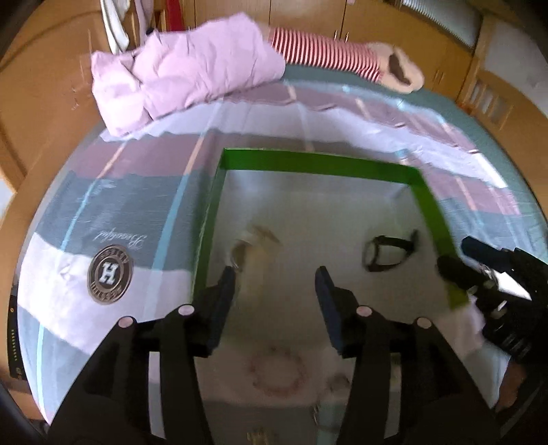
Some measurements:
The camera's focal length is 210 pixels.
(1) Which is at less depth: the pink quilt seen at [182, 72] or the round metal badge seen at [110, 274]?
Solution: The round metal badge.
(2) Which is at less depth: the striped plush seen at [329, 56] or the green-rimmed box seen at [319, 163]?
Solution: The green-rimmed box.
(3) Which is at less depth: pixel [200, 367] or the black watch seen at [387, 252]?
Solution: Pixel [200, 367].
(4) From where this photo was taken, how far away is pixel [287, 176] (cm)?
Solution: About 26.7 cm.
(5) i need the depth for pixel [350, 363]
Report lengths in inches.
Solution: About 6.7 in.
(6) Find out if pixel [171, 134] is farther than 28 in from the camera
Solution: Nope.
